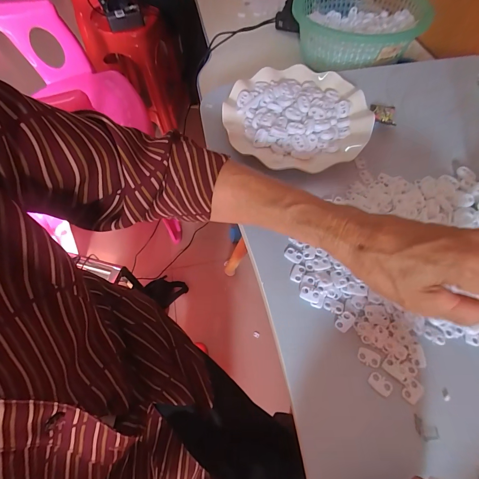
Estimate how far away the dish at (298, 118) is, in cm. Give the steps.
Edge pixels: (221, 118), (375, 118)
Physical span ≈ 19.1 cm
Span in the image = 375 − 221 = 154 px
Focal length ≈ 290 px
Distance = focal length × physical span ÷ span in the image = 290 × 19.1 ÷ 154 = 36.0 cm
